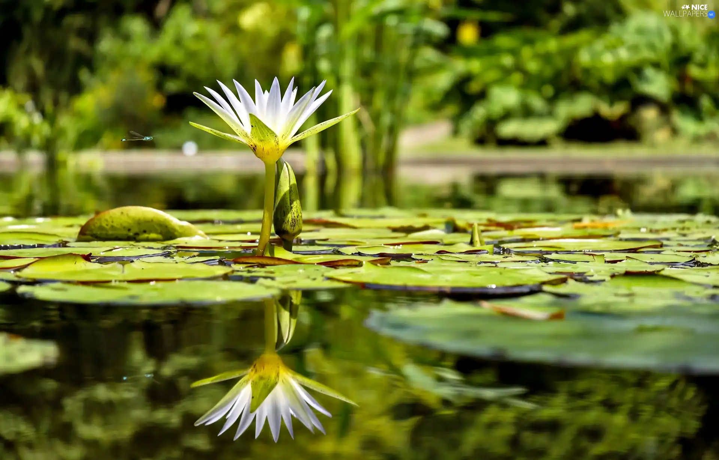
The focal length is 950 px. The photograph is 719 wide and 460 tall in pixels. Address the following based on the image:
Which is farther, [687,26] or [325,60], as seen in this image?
[687,26]

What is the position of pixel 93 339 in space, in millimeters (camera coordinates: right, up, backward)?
(-377, -155, -1350)

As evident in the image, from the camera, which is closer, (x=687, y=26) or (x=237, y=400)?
(x=237, y=400)

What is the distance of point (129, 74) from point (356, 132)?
5252 millimetres

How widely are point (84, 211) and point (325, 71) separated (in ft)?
15.0

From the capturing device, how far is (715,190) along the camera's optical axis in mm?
5684

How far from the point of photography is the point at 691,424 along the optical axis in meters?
0.94

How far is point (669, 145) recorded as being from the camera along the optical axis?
471 inches

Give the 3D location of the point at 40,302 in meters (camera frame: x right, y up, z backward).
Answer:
(-0.57, -0.13, -1.69)

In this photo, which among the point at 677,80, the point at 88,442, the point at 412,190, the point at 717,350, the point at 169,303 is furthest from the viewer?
the point at 677,80

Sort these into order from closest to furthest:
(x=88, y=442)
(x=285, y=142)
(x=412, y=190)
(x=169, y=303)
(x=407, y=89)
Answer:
(x=88, y=442), (x=169, y=303), (x=285, y=142), (x=412, y=190), (x=407, y=89)

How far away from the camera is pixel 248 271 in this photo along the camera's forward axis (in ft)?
6.42

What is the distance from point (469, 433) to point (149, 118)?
41.5ft

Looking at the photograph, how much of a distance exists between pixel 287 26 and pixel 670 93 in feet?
23.6

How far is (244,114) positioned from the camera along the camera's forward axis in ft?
6.61

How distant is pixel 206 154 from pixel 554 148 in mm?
4495

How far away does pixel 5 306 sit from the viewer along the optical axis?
1.65 meters

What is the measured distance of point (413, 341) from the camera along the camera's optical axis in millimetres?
1308

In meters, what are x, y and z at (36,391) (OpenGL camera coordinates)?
(-0.36, -0.18, -1.06)

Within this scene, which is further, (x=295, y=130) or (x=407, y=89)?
(x=407, y=89)

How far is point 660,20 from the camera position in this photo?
12008 millimetres

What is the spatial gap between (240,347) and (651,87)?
35.8 feet

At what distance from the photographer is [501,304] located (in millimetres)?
1567
